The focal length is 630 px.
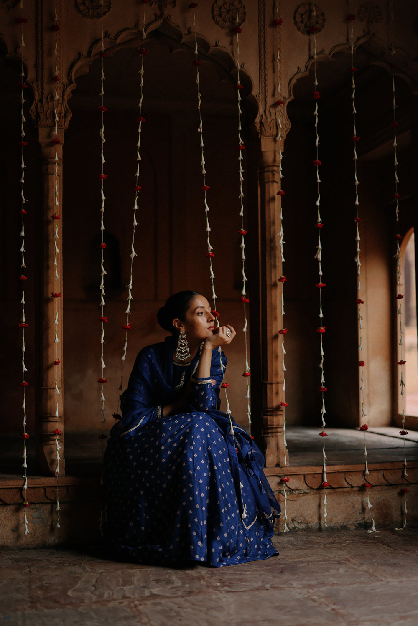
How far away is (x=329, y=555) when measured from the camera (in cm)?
399

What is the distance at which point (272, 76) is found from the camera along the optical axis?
4832 mm

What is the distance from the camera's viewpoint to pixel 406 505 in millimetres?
4777

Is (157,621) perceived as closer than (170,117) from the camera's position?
Yes

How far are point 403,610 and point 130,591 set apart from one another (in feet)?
4.60

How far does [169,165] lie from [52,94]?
331 centimetres

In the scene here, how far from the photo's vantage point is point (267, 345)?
15.7 ft

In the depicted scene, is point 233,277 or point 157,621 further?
point 233,277

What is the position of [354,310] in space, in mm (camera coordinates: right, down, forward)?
(1721, -35, 7406)

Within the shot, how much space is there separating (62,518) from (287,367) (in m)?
4.28

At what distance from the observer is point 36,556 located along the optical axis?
4.03 m

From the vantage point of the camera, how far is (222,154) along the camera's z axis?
26.0 ft

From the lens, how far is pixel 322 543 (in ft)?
14.1

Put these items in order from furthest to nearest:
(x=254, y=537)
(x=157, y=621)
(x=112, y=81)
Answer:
(x=112, y=81), (x=254, y=537), (x=157, y=621)

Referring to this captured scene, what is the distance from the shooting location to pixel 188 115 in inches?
307

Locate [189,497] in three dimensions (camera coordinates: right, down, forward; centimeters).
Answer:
(-11, 108, 366)

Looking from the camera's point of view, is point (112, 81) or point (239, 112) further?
point (112, 81)

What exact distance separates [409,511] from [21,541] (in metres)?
2.85

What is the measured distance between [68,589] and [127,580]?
1.07 feet

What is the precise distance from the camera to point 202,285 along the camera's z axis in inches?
307

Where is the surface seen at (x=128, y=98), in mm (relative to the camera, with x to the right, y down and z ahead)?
(-975, -2604, 7578)

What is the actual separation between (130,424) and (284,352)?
4.71 ft

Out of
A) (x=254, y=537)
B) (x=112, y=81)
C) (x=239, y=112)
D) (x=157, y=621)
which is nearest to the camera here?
(x=157, y=621)
